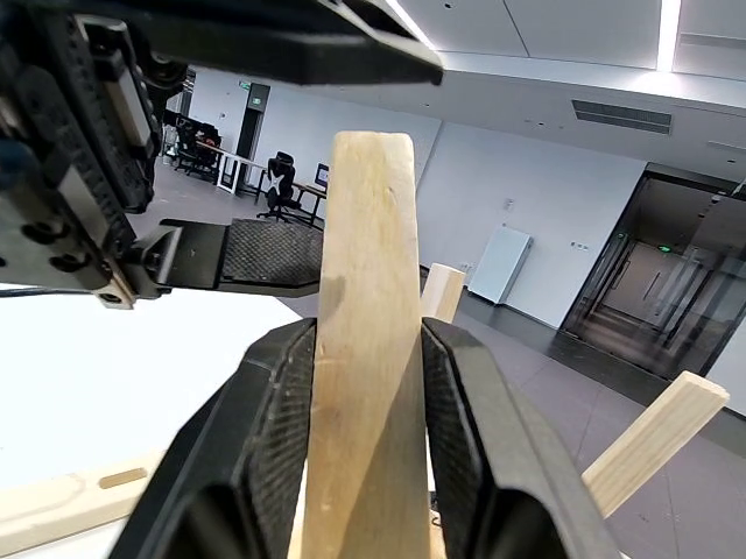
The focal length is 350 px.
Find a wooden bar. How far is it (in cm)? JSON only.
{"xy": [371, 211], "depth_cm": 10.6}
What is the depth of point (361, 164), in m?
0.111
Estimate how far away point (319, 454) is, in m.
0.085
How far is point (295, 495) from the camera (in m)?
0.075
